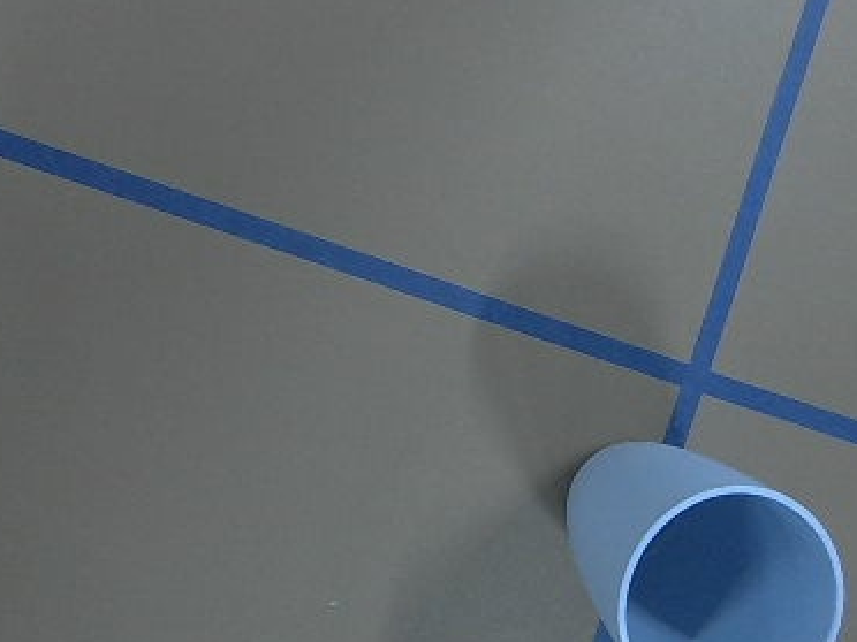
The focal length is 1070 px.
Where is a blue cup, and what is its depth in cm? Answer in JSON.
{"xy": [713, 578], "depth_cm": 41.7}
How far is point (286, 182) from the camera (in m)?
0.423
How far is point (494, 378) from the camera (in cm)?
44.0
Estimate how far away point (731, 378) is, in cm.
45.9
